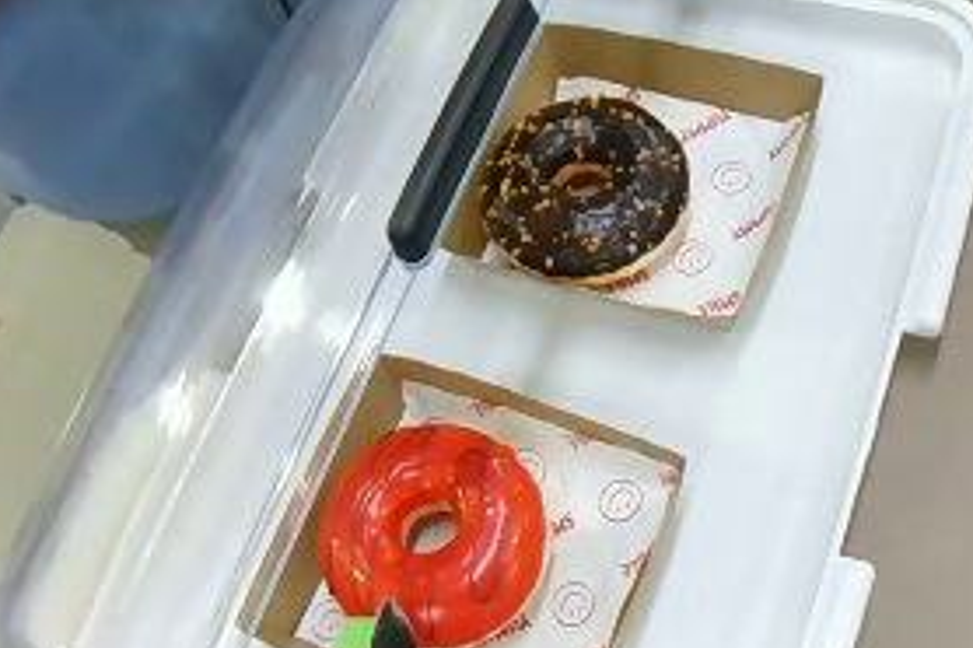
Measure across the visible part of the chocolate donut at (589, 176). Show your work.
True size ≈ 9.2 cm
Opposite edges: (513, 261), (654, 120)
Size in pixels = √((654 - 513)² + (261 - 120)²) = 199 px
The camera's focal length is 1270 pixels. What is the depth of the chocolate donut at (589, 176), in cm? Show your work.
Depth = focal length × true size / size in pixels = 1270 × 9.2 / 199 = 58.7 cm
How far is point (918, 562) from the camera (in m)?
0.482
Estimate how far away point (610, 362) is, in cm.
53.1
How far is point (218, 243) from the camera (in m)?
0.565
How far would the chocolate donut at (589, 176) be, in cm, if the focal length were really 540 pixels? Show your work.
Depth = focal length × true size / size in pixels = 540 × 9.2 / 199 = 25.0 cm
